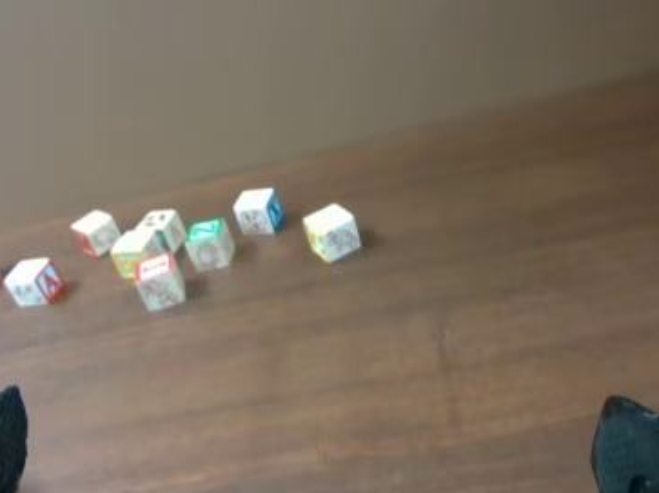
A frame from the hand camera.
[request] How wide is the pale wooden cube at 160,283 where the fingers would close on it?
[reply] Around 1.3 in
